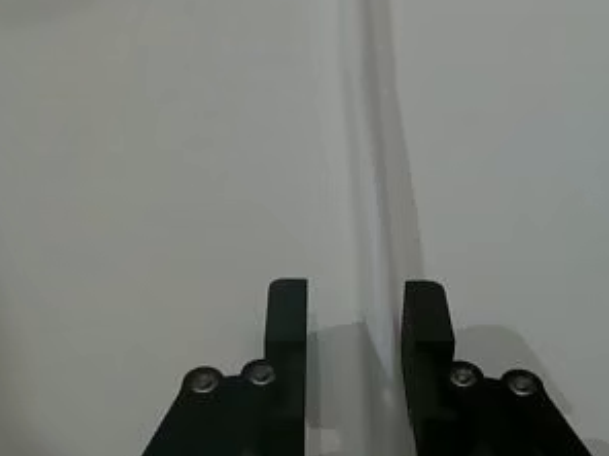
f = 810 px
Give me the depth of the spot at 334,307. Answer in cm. 18.5
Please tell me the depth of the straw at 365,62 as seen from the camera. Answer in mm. 213
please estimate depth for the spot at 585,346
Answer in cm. 18.3
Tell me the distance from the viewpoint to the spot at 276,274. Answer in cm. 18.7
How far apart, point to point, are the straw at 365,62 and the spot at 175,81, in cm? 5.0
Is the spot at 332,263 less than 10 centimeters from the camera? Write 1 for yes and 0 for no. 0
